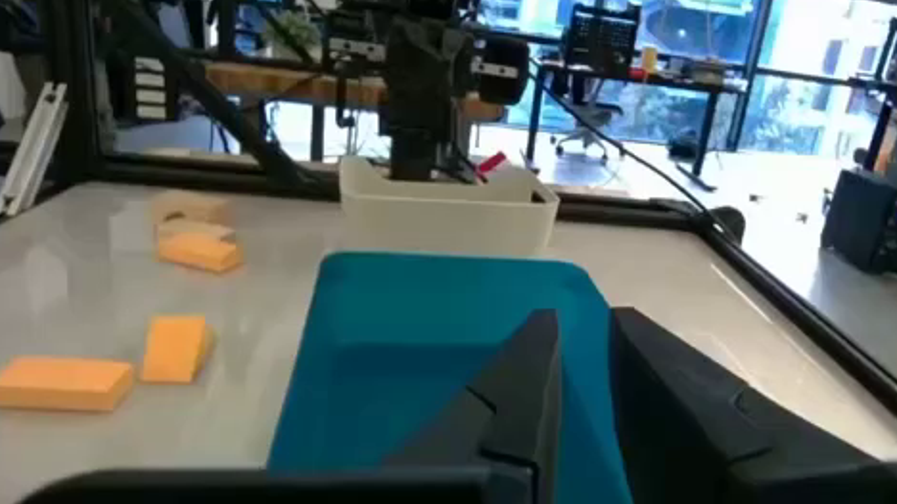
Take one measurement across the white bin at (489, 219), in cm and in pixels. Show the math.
Actual size: about 18.1 cm
Opposite edges: (342, 203), (554, 212)
Size in pixels = sqrt((554 - 342)^2 + (212 - 203)^2) = 212 px
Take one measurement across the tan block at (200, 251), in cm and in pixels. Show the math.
Actual size: about 7.6 cm
Opposite edges: (157, 243), (242, 260)
Size in pixels = sqrt((242 - 157)^2 + (260 - 243)^2) = 87 px
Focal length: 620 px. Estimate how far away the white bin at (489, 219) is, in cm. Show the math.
Depth = focal length * actual size / size in pixels = 620 * 18.1 / 212 = 52.9 cm
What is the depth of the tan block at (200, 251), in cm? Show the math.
Depth = focal length * actual size / size in pixels = 620 * 7.6 / 87 = 54.2 cm
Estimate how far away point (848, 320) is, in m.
2.770
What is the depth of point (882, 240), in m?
3.288
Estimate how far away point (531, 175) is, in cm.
65.5
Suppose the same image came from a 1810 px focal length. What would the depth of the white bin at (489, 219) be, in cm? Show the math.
Depth = focal length * actual size / size in pixels = 1810 * 18.1 / 212 = 154.5 cm
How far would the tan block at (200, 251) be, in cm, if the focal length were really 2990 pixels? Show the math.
Depth = focal length * actual size / size in pixels = 2990 * 7.6 / 87 = 261.2 cm
